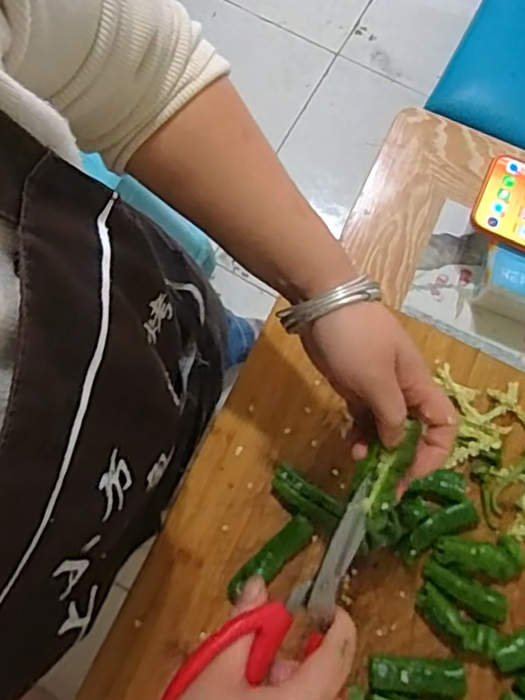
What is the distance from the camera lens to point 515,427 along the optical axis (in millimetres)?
515

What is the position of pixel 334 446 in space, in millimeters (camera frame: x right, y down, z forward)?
(61, 68, 529)

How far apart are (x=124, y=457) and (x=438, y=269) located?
0.371 m

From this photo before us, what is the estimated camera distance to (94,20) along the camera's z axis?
243 millimetres

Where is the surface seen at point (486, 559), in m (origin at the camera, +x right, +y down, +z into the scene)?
(0.166, 0.141, 0.495)

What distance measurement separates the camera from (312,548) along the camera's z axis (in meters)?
0.517

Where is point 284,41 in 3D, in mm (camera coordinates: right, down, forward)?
(56, -764, 1361)

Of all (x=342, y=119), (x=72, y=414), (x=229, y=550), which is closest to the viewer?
(x=72, y=414)

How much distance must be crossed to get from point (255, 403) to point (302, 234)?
0.682ft

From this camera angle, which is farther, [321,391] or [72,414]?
[321,391]

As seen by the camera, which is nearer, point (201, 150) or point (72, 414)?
point (72, 414)

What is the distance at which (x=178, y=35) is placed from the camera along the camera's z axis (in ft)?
1.027

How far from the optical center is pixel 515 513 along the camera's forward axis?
51.1cm

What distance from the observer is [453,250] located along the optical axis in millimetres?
565

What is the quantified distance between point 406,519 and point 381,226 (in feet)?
0.821

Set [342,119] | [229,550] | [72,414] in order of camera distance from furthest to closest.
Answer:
[342,119], [229,550], [72,414]

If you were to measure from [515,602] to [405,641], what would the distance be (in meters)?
0.089

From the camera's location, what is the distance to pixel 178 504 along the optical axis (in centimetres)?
53.0

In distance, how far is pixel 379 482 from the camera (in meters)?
0.384

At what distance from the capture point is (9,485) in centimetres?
20.8

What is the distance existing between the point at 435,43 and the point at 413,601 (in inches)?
49.35

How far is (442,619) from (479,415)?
0.466 feet

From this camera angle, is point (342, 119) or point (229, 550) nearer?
point (229, 550)
